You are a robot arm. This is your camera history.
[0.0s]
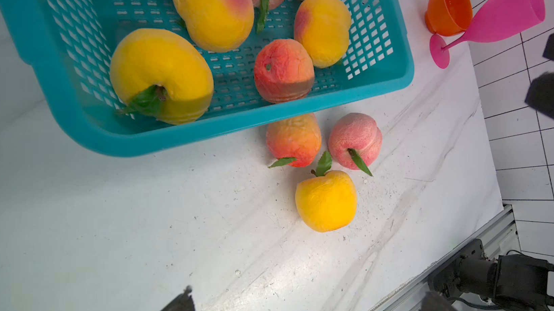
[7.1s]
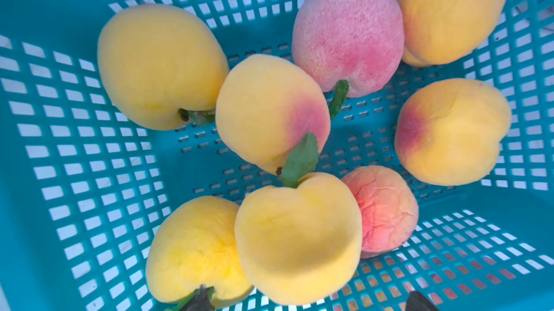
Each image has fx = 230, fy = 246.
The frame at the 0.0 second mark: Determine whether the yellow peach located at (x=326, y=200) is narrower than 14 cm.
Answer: Yes.
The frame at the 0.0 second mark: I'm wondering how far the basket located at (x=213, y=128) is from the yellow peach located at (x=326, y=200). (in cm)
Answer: About 14 cm.
